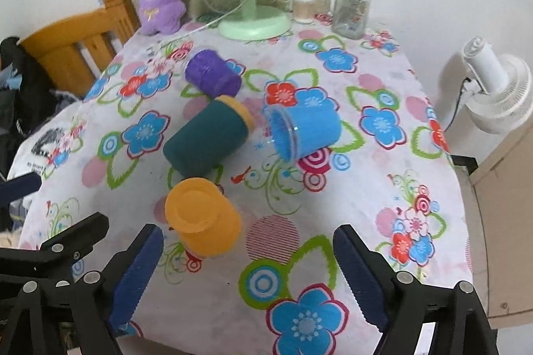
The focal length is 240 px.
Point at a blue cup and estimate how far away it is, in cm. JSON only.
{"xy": [300, 130], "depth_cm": 25.3}
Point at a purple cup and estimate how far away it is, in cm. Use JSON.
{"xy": [206, 70], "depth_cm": 34.0}
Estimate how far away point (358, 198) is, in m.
0.270
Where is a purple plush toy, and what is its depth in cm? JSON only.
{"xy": [161, 8], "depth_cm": 48.0}
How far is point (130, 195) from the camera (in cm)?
30.2
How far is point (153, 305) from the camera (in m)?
0.224
